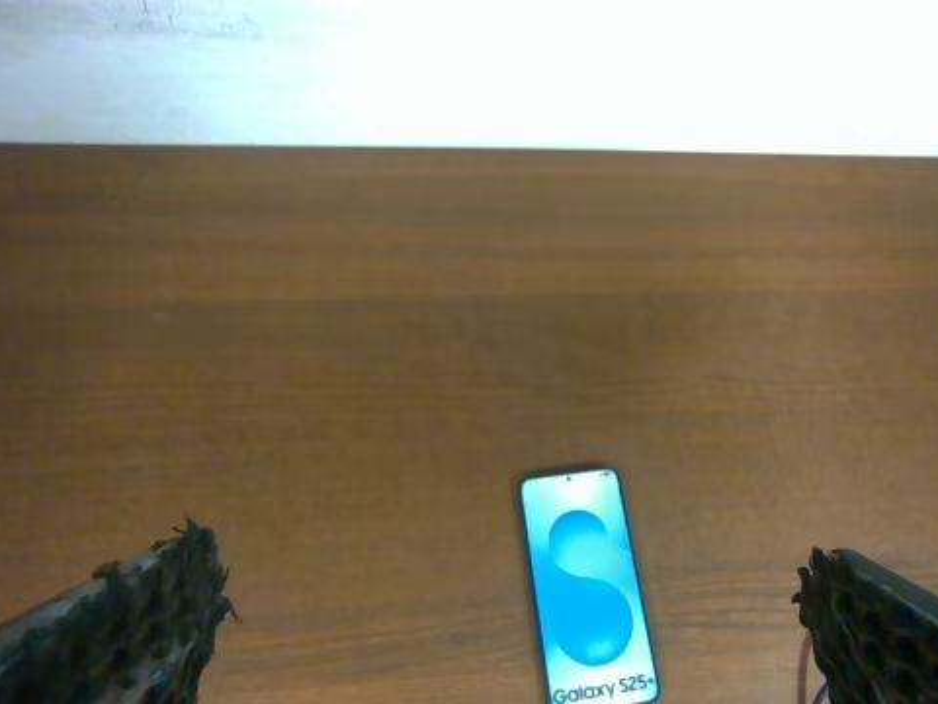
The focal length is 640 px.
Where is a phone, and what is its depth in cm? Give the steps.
Position in the image: (587, 585)
Endpoints: (536, 598), (638, 582)
Size in pixels = sqrt((638 - 536)**2 + (598 - 582)**2) = 103 px
Real size ~ 7.4 cm
Depth = focal length * real size / size in pixels = 640 * 7.4 / 103 = 46.0 cm
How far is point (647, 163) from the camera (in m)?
0.599
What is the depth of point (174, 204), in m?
0.528
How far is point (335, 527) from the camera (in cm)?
44.7
